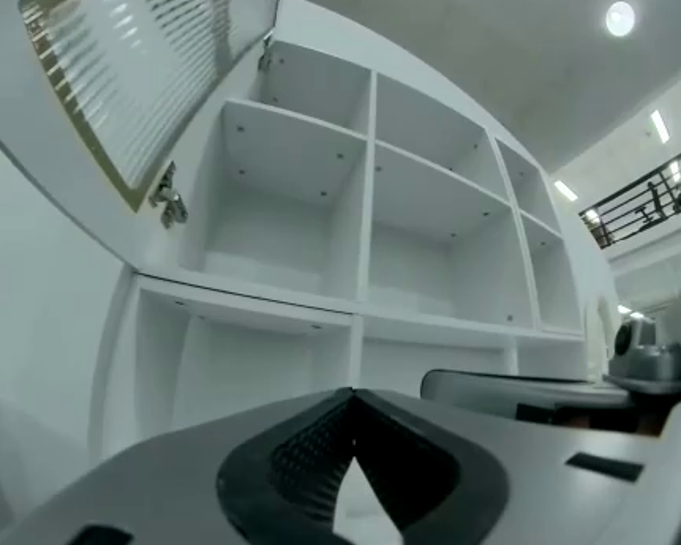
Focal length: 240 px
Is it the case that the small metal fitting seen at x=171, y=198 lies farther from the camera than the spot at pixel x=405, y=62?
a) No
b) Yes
a)
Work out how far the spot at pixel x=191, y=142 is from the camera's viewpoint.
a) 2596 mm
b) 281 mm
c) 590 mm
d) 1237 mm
b)
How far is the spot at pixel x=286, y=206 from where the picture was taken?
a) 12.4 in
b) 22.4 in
b)
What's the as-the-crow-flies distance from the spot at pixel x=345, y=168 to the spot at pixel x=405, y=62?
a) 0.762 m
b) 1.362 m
b)
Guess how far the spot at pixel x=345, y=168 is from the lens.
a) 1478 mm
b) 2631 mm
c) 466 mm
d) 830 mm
c)
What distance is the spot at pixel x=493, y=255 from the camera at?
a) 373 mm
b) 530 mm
b)
